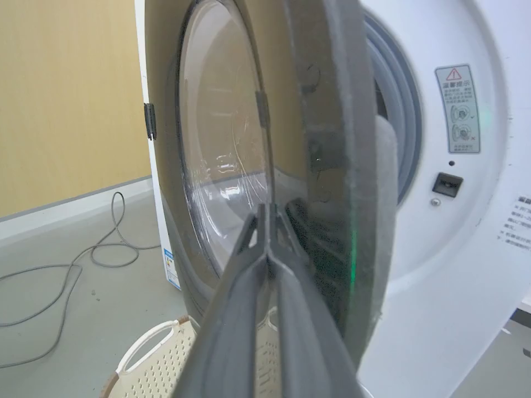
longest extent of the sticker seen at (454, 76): 8.1 centimetres
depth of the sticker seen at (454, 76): 24.0 centimetres
